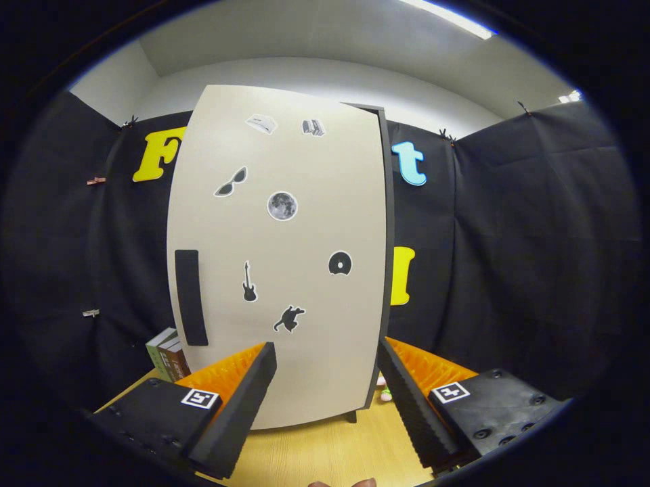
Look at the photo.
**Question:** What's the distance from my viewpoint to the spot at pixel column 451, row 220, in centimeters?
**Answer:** ~101.1 cm

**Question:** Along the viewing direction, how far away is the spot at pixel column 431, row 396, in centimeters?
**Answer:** ~6.4 cm

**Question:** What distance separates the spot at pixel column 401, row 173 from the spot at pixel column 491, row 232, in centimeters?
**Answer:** ~53.0 cm

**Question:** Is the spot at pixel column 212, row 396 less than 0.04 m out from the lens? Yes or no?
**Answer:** no

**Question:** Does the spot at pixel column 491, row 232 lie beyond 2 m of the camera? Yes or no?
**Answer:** no

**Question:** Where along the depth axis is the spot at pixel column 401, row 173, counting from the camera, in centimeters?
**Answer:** ~95.8 cm

